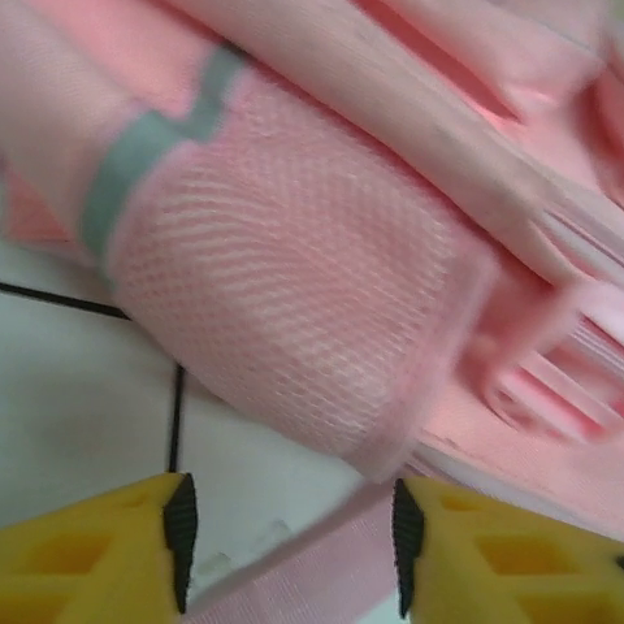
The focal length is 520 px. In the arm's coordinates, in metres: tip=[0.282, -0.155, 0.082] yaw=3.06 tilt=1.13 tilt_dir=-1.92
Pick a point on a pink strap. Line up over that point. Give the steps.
Pink strap: pixel (328, 577)
Spot straight below the gripper: (166, 561)
Gap right in the image ≈ 0.054 m
Gap up in the image ≈ -0.001 m
Image right, in the arm's axes = (cos(yaw), sin(yaw)) = (cos(3.06), sin(3.06)) = (-0.997, 0.082)
Image up, in the arm's axes = (-sin(yaw), cos(yaw)) = (-0.082, -0.997)
Move = gap right × image right + gap up × image up = 0.054 × (-0.997, 0.082) + (-0.001) × (-0.082, -0.997) = (-0.054, 0.005) m
New position = tip + move = (0.282, -0.155) + (-0.054, 0.005) = (0.228, -0.150) m
Distance to move = √((-0.054)² + 0.005²) = 0.054 m
Lined up before the move (within 0.02 m)? 0.054 ≥ 0.02, so no
